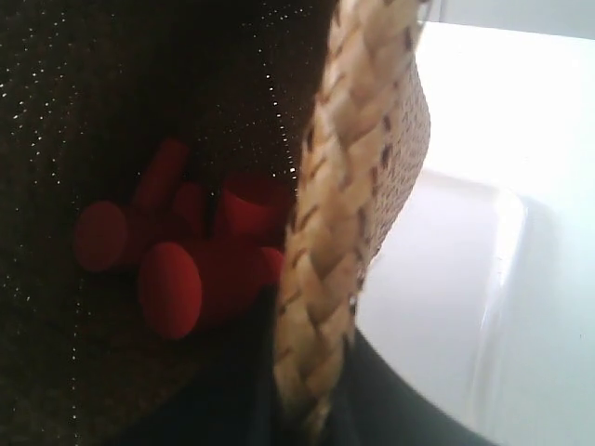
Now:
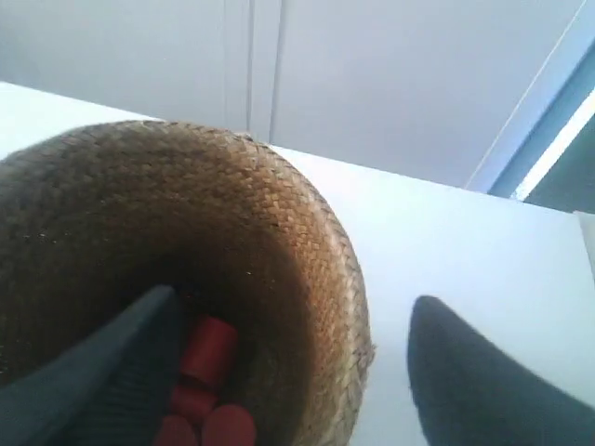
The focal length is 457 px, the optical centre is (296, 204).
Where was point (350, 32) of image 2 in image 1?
out of view
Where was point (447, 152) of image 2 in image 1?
out of view
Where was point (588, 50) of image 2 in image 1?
out of view
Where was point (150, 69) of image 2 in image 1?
out of view
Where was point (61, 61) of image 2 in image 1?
out of view
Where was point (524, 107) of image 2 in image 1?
out of view
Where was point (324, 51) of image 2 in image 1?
out of view
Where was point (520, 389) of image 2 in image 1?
on the gripper
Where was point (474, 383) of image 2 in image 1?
on the gripper
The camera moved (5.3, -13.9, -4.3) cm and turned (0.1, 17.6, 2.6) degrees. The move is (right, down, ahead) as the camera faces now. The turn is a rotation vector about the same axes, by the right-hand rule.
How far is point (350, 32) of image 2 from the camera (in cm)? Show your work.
Match in image 1: out of view, so can't triangulate
Depth by eye ≈ 84.5 cm
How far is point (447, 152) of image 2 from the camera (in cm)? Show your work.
Match in image 1: out of view, so can't triangulate
Depth by eye ≈ 105.6 cm
